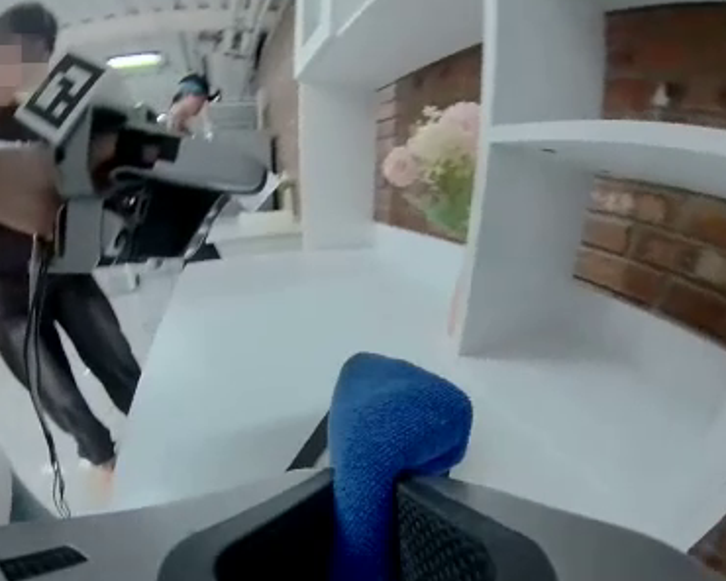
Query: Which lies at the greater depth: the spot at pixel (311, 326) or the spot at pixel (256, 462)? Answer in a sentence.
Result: Between the spot at pixel (311, 326) and the spot at pixel (256, 462), the greater distance from the camera belongs to the spot at pixel (311, 326).
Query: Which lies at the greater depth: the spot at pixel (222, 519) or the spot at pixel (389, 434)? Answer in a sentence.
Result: Between the spot at pixel (222, 519) and the spot at pixel (389, 434), the greater distance from the camera belongs to the spot at pixel (389, 434).
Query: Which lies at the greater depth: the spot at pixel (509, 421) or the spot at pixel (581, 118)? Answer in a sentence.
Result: Between the spot at pixel (509, 421) and the spot at pixel (581, 118), the greater distance from the camera belongs to the spot at pixel (581, 118).
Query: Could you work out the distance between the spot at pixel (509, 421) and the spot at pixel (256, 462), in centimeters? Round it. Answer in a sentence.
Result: The 3D distance between the spot at pixel (509, 421) and the spot at pixel (256, 462) comes to 23 cm.
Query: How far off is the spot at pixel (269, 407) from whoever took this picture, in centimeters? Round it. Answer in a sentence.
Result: The spot at pixel (269, 407) is at a depth of 26 cm.
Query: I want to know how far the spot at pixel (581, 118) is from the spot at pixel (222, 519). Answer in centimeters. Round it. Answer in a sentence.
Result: The Euclidean distance from the spot at pixel (581, 118) to the spot at pixel (222, 519) measures 47 cm.
